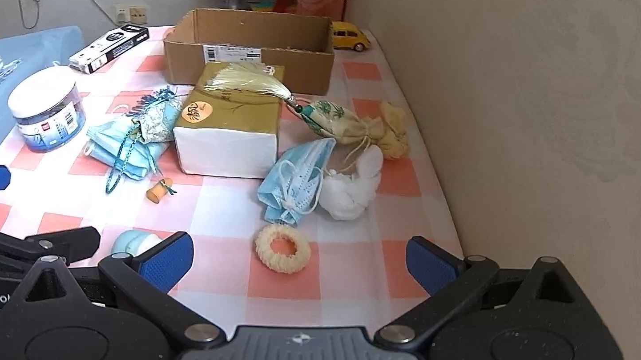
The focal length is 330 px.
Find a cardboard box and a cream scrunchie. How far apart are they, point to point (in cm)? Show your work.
Cardboard box: pixel (271, 39), depth ≈ 51.4 cm
Cream scrunchie: pixel (276, 262), depth ≈ 24.3 cm
Offset across the image ≈ 27.7 cm
Depth offset = 51.4 − 24.3 = 27.1 cm
Distance = √(offset across the image² + depth offset²) = √(27.7² + 27.1²) = 38.8 cm
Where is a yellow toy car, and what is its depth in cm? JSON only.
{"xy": [348, 37], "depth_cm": 55.0}
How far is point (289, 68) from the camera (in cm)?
41.4
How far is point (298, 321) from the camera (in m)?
0.222
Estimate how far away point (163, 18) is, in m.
1.314
